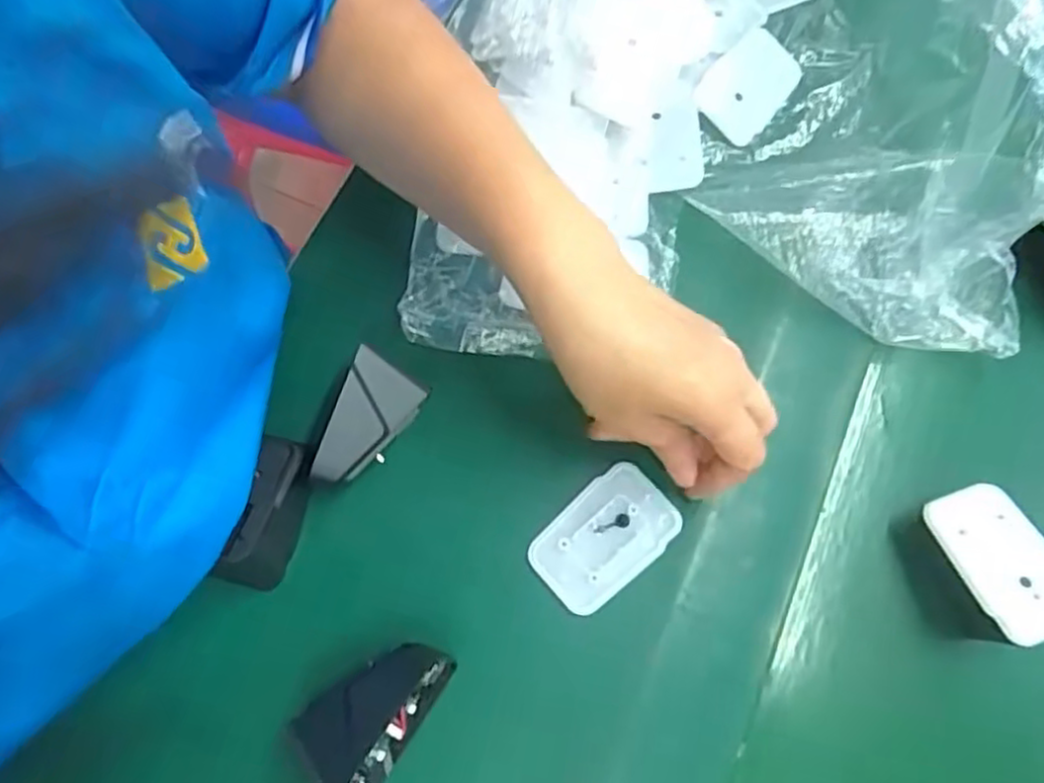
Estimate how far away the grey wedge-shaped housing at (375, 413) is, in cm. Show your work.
Opposite edges: (371, 348), (312, 479)
Physical size ~ 6.7 cm
Apparent size = sqrt((371 - 312)**2 + (479 - 348)**2) = 144 px
Focal length ~ 710 px
Distance from the camera = focal length * physical size / apparent size = 710 * 6.7 / 144 = 33.0 cm
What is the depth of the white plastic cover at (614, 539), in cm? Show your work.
Opposite edges: (548, 587), (658, 488)
Physical size ~ 7.0 cm
Apparent size = sqrt((658 - 548)**2 + (587 - 488)**2) = 148 px
Distance from the camera = focal length * physical size / apparent size = 710 * 7.0 / 148 = 33.6 cm
